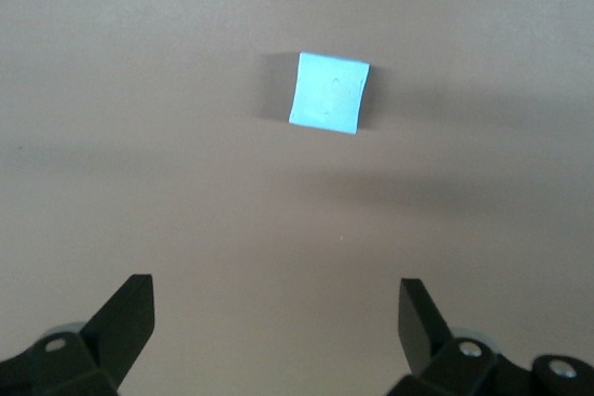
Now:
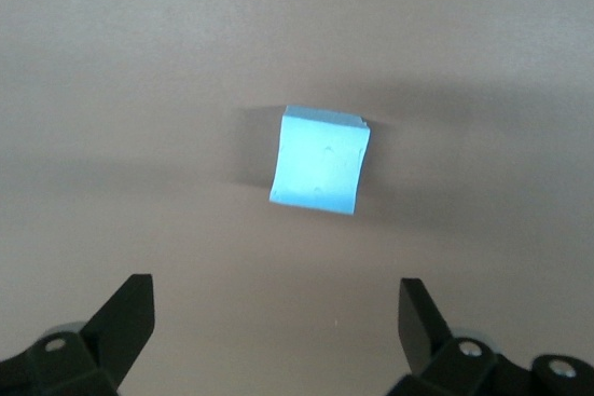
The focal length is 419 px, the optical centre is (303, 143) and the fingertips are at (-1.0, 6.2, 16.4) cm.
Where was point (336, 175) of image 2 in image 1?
[342, 101]
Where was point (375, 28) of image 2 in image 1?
out of view
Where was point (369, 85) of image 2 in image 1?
[369, 35]
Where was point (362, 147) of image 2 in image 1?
[363, 78]
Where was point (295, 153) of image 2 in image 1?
[310, 84]
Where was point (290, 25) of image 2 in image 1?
out of view
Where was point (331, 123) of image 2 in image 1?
[338, 59]
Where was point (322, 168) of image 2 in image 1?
[331, 96]
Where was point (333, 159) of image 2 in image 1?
[340, 88]
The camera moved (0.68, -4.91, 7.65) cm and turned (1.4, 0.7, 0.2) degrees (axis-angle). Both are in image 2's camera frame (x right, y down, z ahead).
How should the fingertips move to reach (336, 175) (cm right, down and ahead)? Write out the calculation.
Same point in image 1: (342, 101)
Lens distortion: small
With the camera's turn undone = (342, 101) rotated by (-1.4, -0.7, -0.2) degrees = (337, 111)
Disparity in y = 111 - 175 = -64 px
Pixels from centre = 111 - 143 = -32 px
Depth = (focal length * move down - pixels from centre * move ahead) / disparity = (419 * (-4.91) - (-32) * 7.65) / (-64) = (-2057.29 - (-244.8)) / (-64) = -1812.49 / (-64) = 28.3 cm
Right of the camera = (x - centre x) * depth / focal length = (336 - 303) * 28.3 / 419 = 2.2 cm
Down from the camera = (y - centre y) * depth / focal length = (175 - 143) * 28.3 / 419 = 2.2 cm
Offset = (right, down, depth) - fingertips = (2.2, 2.2, 28.3) - (-1.0, 6.2, 16.4) = (3.2, -4.0, 11.9) cm
Would closing now pinch that exact spot? no
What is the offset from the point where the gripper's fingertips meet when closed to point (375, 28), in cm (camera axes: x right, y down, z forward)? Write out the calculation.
Same point in image 1: out of view, so can't triangulate
Estimated depth ~ 32.2 cm
Right of the camera = (x - centre x) * depth / focal length = (375 - 303) * 32.2 / 419 = 5.5 cm
Down from the camera = (y - centre y) * depth / focal length = (28 - 143) * 32.2 / 419 = -8.8 cm
Offset = (right, down, depth) - fingertips = (5.5, -8.8, 32.2) - (-1.0, 6.2, 16.4) = (6.5, -15.0, 15.8) cm
Would closing now pinch that exact spot? no
